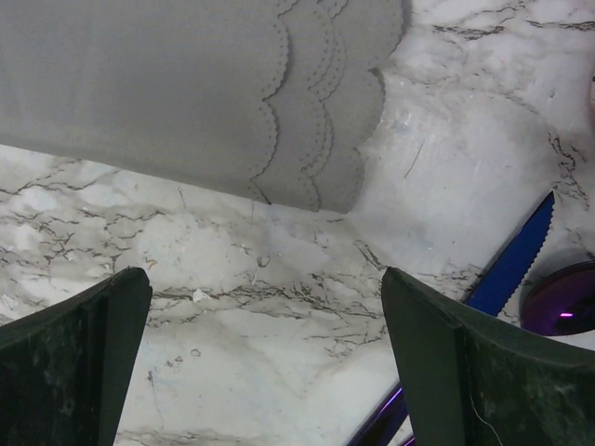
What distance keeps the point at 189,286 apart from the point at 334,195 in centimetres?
9.8

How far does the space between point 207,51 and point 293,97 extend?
0.146 ft

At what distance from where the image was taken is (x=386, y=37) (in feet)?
0.604

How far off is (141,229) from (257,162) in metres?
0.081

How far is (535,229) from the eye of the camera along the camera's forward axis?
0.204m

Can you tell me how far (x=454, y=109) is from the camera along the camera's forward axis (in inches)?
7.67

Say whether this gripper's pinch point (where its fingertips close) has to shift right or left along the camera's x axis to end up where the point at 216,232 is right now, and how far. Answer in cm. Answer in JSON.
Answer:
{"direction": "left", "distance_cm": 3.2}

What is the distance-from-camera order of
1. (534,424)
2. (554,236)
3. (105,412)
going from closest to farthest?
1. (534,424)
2. (105,412)
3. (554,236)

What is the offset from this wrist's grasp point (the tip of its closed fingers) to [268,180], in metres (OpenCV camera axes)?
(-0.001, -0.040, 0.044)

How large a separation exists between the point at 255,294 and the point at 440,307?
137 millimetres

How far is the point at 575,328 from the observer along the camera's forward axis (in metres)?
0.198

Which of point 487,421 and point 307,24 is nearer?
point 487,421

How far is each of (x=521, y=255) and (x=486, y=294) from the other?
0.083ft

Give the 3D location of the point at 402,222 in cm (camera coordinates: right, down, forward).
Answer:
(5.3, 0.0, 21.0)

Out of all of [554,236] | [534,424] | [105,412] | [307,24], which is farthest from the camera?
[554,236]

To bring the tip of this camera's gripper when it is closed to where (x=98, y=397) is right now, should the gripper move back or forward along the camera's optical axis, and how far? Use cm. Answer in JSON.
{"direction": "back", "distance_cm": 4.4}

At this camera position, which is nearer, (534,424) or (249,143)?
(534,424)

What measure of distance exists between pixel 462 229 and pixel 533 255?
3.7cm

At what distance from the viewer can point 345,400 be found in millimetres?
237

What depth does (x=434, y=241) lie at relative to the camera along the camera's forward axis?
0.691ft

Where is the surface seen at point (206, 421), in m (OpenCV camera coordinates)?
(-0.057, 0.124, 0.248)

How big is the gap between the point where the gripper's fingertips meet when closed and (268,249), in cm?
7.0

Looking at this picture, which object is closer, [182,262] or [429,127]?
[429,127]

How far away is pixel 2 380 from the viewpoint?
68 mm

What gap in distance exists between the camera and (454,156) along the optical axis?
0.656 ft

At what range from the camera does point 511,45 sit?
18.7cm

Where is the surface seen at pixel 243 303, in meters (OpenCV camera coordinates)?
(-0.031, 0.045, 0.227)
